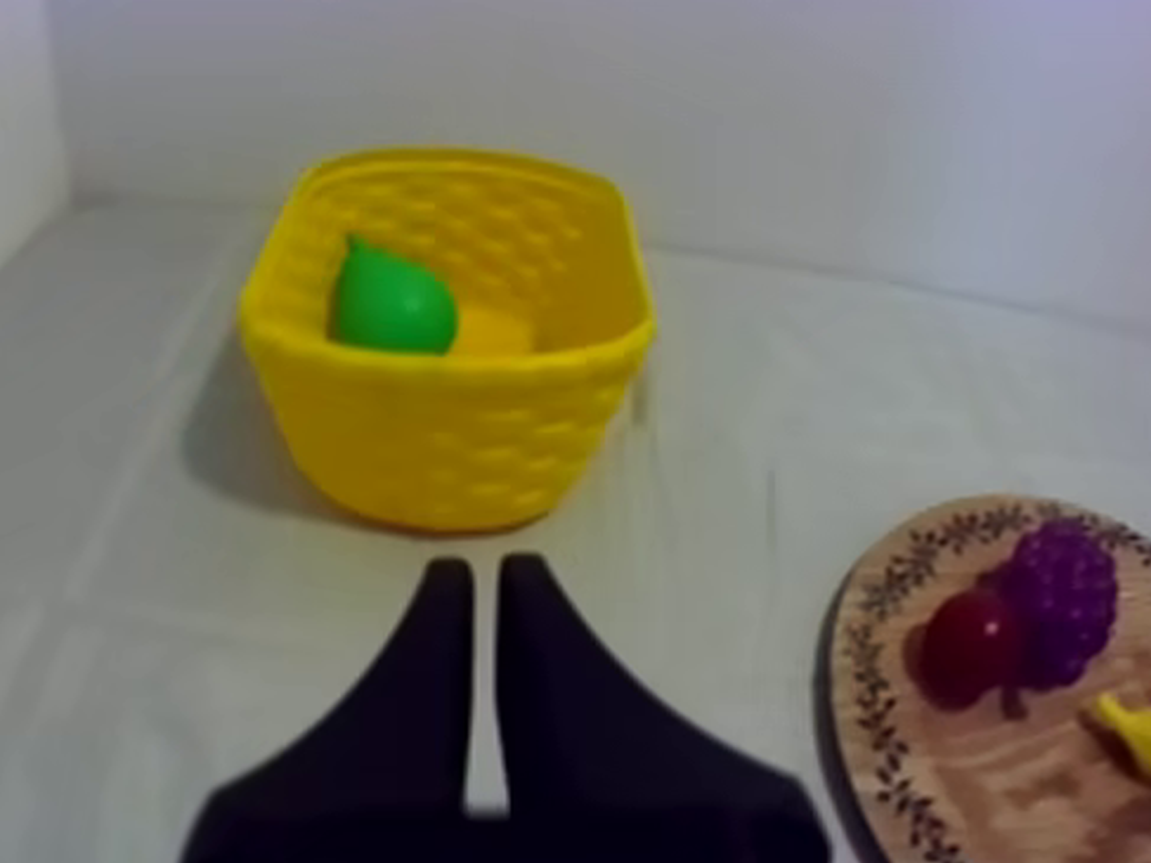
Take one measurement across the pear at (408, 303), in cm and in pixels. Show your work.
Physical size ~ 7.4 cm
Edges: (335, 285), (457, 316)
Size in pixels = sqrt((457 - 335)**2 + (316 - 285)**2) = 126 px
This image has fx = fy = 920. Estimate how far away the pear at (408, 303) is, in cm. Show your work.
Distance from the camera = focal length * physical size / size in pixels = 920 * 7.4 / 126 = 54.0 cm
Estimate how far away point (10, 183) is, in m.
0.646
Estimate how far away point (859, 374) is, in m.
0.608
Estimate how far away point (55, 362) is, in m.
0.559
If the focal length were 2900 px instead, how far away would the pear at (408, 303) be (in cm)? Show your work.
Distance from the camera = focal length * physical size / size in pixels = 2900 * 7.4 / 126 = 170.3 cm
